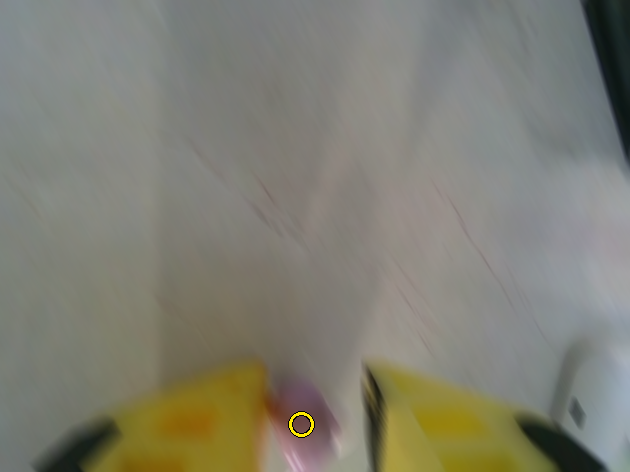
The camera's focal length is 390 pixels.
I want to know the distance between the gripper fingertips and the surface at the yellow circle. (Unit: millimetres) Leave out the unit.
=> 10
